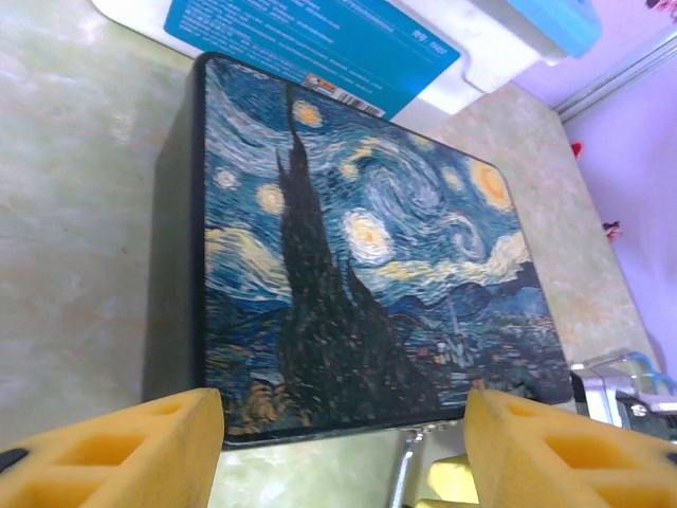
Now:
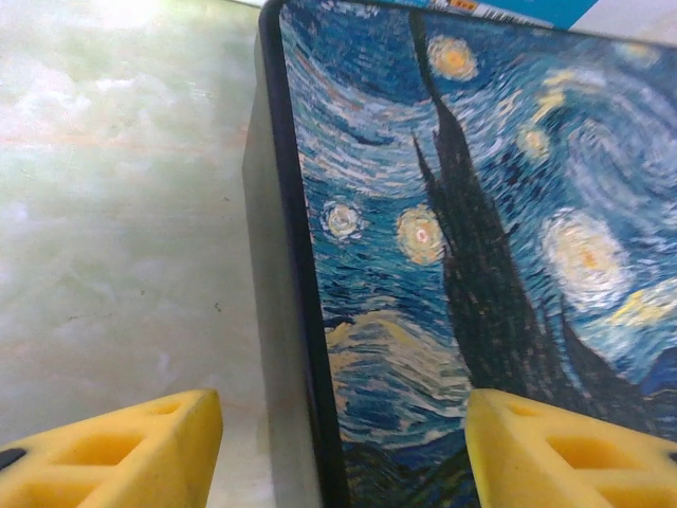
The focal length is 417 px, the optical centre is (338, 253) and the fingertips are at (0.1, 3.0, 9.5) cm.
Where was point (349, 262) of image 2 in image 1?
[226, 200]
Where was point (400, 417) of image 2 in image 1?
[242, 284]
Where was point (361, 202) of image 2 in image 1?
[238, 172]
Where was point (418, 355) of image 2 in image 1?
[258, 257]
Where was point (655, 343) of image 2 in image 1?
[400, 290]
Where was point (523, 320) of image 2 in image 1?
[323, 257]
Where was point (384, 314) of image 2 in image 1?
[242, 231]
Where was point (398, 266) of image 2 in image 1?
[255, 210]
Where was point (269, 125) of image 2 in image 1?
[190, 119]
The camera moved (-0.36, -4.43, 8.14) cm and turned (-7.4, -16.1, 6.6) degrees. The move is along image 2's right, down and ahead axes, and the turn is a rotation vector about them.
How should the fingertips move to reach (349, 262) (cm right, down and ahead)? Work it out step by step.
In image 1: (226, 200)
Lens distortion: small
Without the rotation = (226, 200) rotated by (7.4, 16.1, -6.6) degrees = (336, 153)
Parallax in y = 153 − 262 = -109 px
Pixels from centre = 153 − 253 = -100 px
Depth = (focal length × move down − pixels from centre × move ahead) / parallax = (417 × (-4.43) − (-100) × 8.14) / (-109) = (-1847.31 − (-814)) / (-109) = -1033.31 / (-109) = 9.5 cm
Right of the camera = (x − centre x) × depth / focal length = (349 − 338) × 9.5 / 417 = 0.3 cm
Down from the camera = (y − centre y) × depth / focal length = (262 − 253) × 9.5 / 417 = 0.2 cm
Offset = (right, down, depth) − fingertips = (0.3, 0.2, 9.5) − (0.1, 3.0, 9.5) = (0.2, -2.8, 0.0) cm
Between the fingers? no
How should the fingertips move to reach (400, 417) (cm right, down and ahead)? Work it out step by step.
In image 1: (242, 284)
Lens distortion: small
Without the rotation = (242, 284) rotated by (7.4, 16.1, -6.6) degrees = (362, 234)
Parallax in y = 234 − 417 = -183 px
Pixels from centre = 234 − 253 = -19 px
Depth = (focal length × move down − pixels from centre × move ahead) / parallax = (417 × (-4.43) − (-19) × 8.14) / (-183) = (-1847.31 − (-154.66)) / (-183) = -1692.65 / (-183) = 9.2 cm
Right of the camera = (x − centre x) × depth / focal length = (400 − 338) × 9.2 / 417 = 1.4 cm
Down from the camera = (y − centre y) × depth / focal length = (417 − 253) × 9.2 / 417 = 3.6 cm
Offset = (right, down, depth) − fingertips = (1.4, 3.6, 9.2) − (0.1, 3.0, 9.5) = (1.3, 0.6, -0.3) cm
Between the fingers? yes
